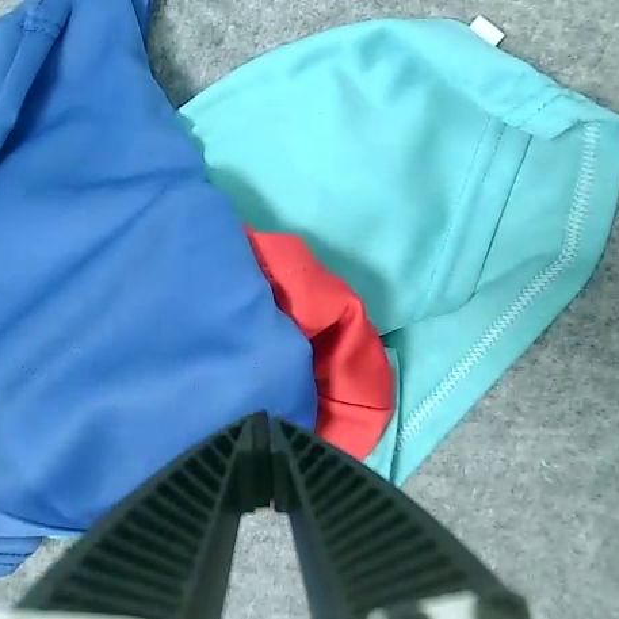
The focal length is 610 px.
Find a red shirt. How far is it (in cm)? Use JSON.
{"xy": [342, 358], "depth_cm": 20.2}
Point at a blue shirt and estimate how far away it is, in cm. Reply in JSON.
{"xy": [65, 300], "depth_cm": 19.8}
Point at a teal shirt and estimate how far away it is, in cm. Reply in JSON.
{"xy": [416, 178], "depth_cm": 22.3}
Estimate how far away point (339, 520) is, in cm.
9.7
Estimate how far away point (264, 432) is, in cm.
12.8
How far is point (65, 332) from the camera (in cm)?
19.5
